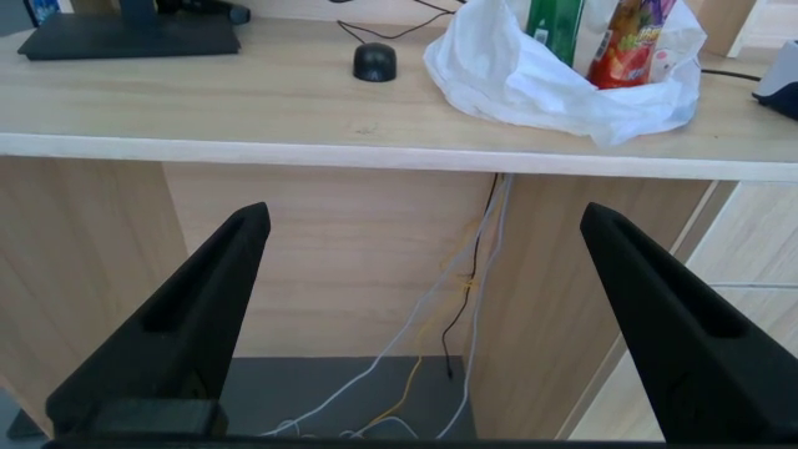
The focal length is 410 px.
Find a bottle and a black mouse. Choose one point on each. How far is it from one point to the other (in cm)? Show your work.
Bottle: at (552, 36), depth: about 44.5 cm
Black mouse: at (375, 55), depth: about 45.9 cm
Gap in the image plane: about 19.8 cm
Depth gap = 45.9 - 44.5 = 1.4 cm
Straight-line distance = sqrt(gap in the image plane^2 + depth gap^2) = sqrt(19.8^2 + 1.4^2) = 19.8 cm
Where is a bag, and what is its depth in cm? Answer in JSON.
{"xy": [528, 89], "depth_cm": 31.1}
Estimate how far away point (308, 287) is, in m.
1.085
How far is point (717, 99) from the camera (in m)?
0.486
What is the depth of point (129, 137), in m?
0.311
